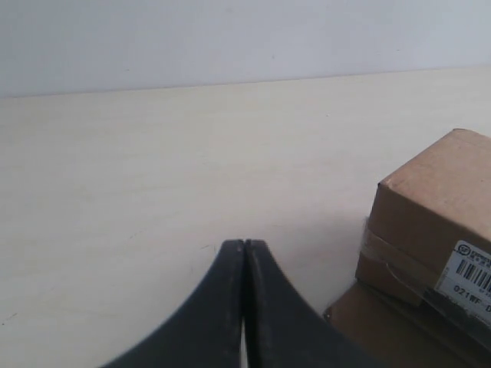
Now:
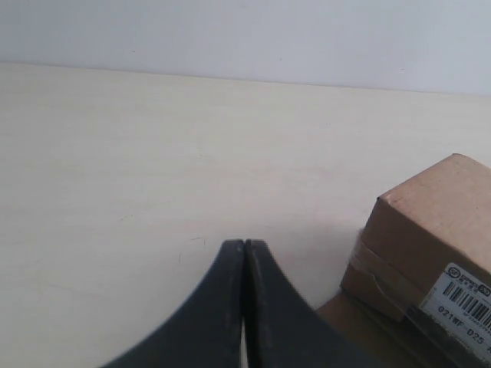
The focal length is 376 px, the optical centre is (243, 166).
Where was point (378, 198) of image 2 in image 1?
[379, 184]
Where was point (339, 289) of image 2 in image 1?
[354, 280]
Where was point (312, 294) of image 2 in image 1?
[327, 288]
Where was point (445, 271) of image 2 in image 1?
[455, 250]
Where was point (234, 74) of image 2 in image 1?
[229, 79]
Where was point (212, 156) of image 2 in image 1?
[214, 162]
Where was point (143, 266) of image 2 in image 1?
[156, 280]
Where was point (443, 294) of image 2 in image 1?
[457, 272]
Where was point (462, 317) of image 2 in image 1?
[478, 293]
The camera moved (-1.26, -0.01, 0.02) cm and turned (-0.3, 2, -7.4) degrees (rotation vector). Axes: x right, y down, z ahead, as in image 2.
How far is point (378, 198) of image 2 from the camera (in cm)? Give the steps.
Match in image 1: (379, 184)
Lens distortion: small
With the camera's turn undone = (379, 184) rotated by (0.3, -2, 7.4) degrees = (361, 198)
Shift in x = 361 − 378 = -17 px
Pixels from centre = 361 − 243 = 118 px
Depth = (focal length × move right − pixels from centre × move ahead) / shift = (376 × (-1.26) − 118 × 0.02) / (-17) = (-473.76 − 2.36) / (-17) = -476.12 / (-17) = 28.0 cm
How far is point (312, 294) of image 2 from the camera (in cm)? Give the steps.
Match in image 1: (327, 288)
Lens distortion: small
With the camera's turn undone = (327, 288) rotated by (0.3, -2, 7.4) degrees = (297, 294)
Shift in x = 297 − 312 = -15 px
Pixels from centre = 297 − 243 = 54 px
Depth = (focal length × move right − pixels from centre × move ahead) / shift = (376 × (-1.26) − 54 × 0.02) / (-15) = (-473.76 − 1.08) / (-15) = -474.84 / (-15) = 31.7 cm
